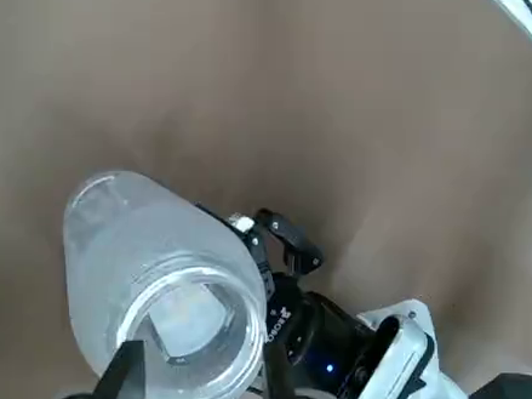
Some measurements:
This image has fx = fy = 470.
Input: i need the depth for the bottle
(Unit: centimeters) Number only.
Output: 18.7
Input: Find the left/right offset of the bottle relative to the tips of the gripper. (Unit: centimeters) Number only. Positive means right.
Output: -1.9
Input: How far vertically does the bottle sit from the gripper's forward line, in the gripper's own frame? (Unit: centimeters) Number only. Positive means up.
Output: 2.2
